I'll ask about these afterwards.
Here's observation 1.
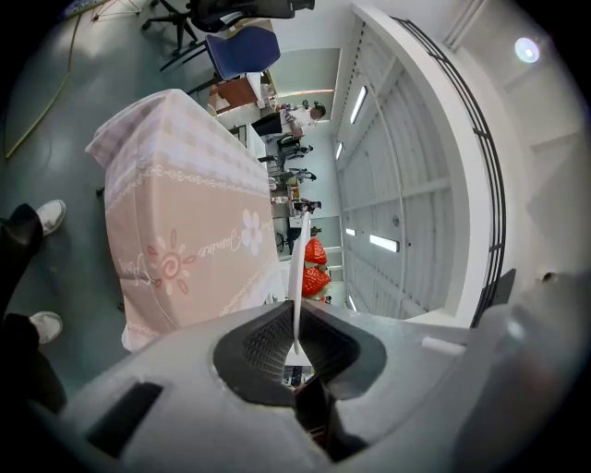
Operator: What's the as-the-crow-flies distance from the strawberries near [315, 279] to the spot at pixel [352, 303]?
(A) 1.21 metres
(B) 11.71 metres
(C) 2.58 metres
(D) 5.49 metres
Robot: (D) 5.49 metres
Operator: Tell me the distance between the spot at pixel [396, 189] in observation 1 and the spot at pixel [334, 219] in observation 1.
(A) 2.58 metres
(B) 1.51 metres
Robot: (A) 2.58 metres
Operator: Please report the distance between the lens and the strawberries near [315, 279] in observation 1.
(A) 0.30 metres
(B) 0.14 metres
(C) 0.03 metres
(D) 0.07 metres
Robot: (B) 0.14 metres
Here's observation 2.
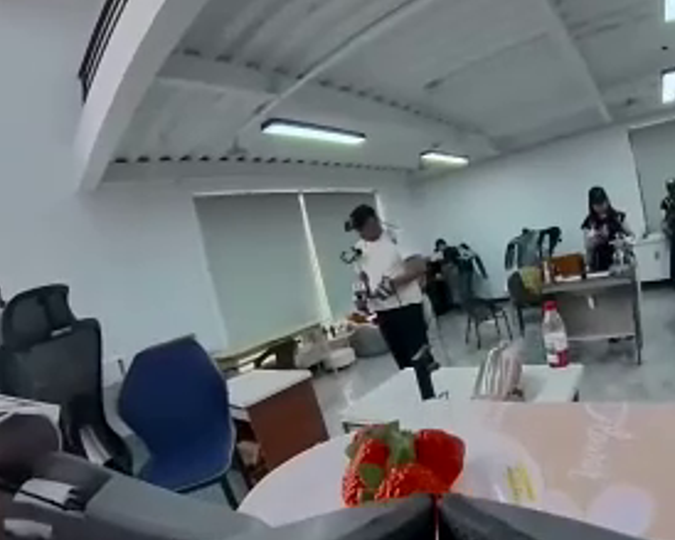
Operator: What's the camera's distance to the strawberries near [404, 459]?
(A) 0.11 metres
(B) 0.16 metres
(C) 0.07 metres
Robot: (B) 0.16 metres
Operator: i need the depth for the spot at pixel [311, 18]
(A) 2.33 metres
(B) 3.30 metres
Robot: (A) 2.33 metres
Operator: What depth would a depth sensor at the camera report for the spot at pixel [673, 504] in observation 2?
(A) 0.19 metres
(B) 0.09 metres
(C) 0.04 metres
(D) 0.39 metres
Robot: (A) 0.19 metres
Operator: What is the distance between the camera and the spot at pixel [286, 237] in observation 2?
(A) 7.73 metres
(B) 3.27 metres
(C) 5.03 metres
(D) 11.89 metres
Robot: (C) 5.03 metres
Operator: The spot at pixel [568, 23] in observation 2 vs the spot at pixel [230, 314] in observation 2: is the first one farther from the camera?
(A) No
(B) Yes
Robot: (A) No
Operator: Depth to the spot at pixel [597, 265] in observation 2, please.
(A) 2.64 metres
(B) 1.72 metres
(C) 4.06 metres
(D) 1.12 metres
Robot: (A) 2.64 metres
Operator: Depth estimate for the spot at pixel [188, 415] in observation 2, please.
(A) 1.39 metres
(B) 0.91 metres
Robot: (A) 1.39 metres
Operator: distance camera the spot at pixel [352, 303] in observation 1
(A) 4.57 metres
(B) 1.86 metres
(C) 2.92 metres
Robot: (A) 4.57 metres
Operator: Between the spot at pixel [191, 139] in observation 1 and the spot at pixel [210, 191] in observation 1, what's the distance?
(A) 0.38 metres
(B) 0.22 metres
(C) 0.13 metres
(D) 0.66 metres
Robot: (C) 0.13 metres
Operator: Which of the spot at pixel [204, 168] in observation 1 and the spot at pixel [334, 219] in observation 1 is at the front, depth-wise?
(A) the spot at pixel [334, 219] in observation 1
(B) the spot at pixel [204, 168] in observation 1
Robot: (B) the spot at pixel [204, 168] in observation 1
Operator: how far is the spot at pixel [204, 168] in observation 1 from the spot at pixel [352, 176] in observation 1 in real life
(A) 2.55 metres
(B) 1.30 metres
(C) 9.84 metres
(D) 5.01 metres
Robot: (D) 5.01 metres
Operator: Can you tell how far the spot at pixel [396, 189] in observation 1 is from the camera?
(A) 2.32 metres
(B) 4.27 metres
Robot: (A) 2.32 metres
